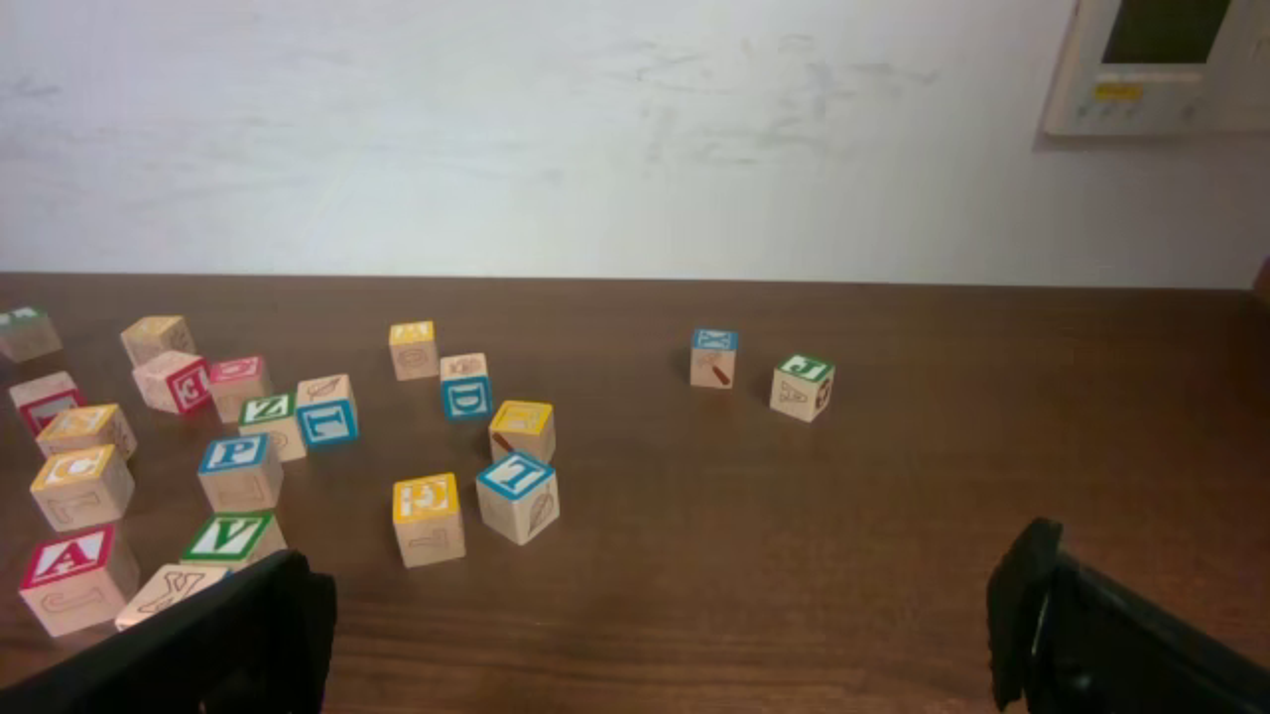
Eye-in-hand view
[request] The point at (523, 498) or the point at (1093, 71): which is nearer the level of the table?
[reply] The point at (523, 498)
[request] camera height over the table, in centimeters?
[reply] Approx. 25.1 centimetres
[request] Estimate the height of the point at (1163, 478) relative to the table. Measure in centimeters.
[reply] Approx. 0.0 centimetres
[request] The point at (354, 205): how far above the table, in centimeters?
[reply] Approx. 7.2 centimetres
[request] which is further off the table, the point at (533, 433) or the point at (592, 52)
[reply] The point at (592, 52)
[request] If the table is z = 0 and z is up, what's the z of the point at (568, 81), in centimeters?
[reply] Approx. 18.2 centimetres
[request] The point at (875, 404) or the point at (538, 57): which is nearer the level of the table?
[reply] The point at (875, 404)
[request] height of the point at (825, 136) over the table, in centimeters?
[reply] Approx. 13.9 centimetres
